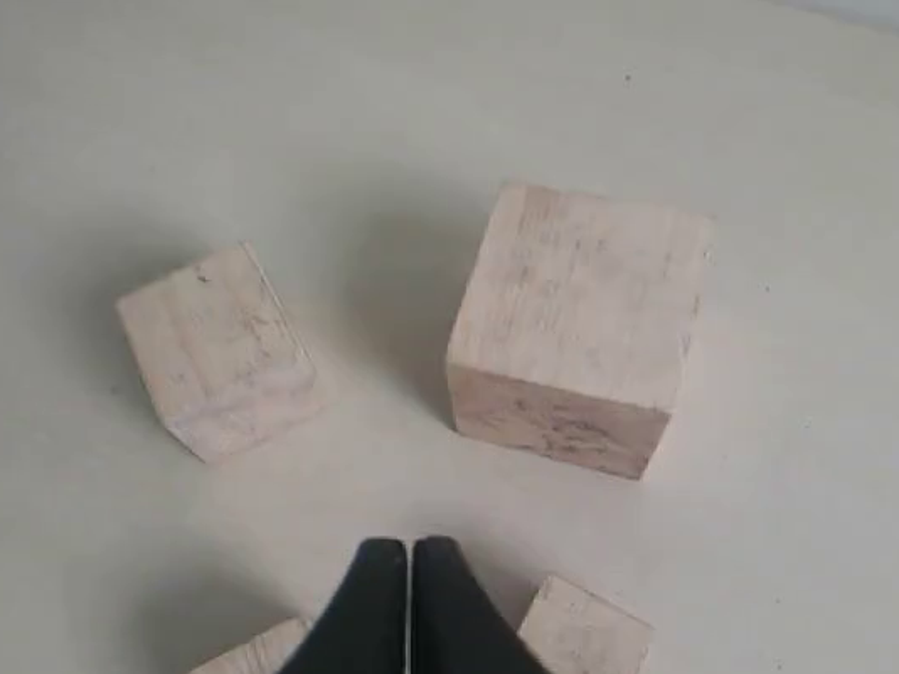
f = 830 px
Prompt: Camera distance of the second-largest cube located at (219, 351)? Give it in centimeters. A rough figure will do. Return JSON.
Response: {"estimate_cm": 31}

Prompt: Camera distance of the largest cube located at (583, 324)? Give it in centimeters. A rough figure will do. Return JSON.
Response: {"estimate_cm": 28}

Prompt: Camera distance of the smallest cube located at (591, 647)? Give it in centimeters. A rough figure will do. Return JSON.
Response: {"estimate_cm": 27}

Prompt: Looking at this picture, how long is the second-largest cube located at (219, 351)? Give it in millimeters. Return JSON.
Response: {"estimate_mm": 79}

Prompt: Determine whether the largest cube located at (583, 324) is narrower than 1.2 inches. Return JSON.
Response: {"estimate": false}

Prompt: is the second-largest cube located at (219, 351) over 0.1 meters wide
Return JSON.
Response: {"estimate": false}

